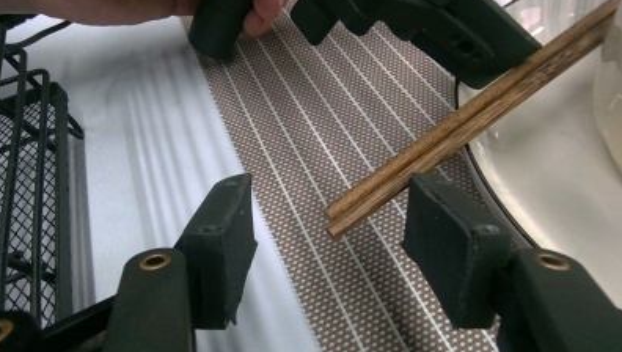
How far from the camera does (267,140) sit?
163 mm

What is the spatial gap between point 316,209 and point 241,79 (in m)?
0.092

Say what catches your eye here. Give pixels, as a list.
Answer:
- wire basket (18, 172)

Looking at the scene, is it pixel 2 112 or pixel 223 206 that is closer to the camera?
pixel 223 206

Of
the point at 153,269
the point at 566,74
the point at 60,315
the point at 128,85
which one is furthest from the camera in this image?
the point at 128,85

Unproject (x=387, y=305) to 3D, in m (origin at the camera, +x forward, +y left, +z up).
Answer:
(0.119, -0.026, -0.045)

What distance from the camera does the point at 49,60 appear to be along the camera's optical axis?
0.696 ft

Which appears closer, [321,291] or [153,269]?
[153,269]

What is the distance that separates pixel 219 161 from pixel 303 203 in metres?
0.047

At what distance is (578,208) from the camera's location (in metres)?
0.125

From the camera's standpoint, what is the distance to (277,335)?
0.116m

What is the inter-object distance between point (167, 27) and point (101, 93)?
0.210 feet

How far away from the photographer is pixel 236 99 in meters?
0.180

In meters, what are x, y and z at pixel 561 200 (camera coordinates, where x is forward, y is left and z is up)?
(0.126, -0.092, -0.009)

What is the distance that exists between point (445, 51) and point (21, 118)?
0.485ft

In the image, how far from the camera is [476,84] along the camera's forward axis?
12.7 cm

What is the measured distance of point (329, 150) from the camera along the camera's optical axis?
0.157 m

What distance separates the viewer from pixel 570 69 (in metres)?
0.161
